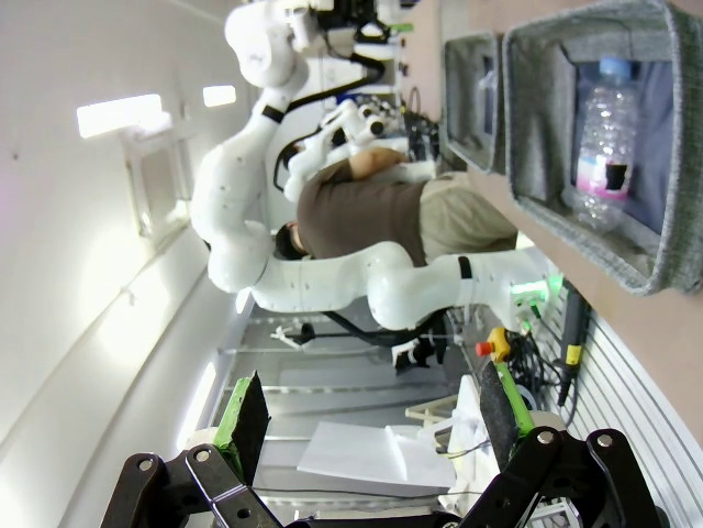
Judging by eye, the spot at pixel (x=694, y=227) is 8.2 inches from the camera.
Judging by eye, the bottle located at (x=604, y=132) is 11.9 inches from the camera.
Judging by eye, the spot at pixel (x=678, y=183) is 7.5 inches from the camera.
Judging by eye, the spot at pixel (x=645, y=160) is 11.6 inches from the camera.
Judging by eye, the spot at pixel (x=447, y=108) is 30.0 inches from the camera.
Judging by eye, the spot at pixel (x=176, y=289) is 116.8 inches from the camera.
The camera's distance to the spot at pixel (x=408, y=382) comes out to 153.5 inches.
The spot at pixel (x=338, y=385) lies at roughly 153.9 inches from the camera.
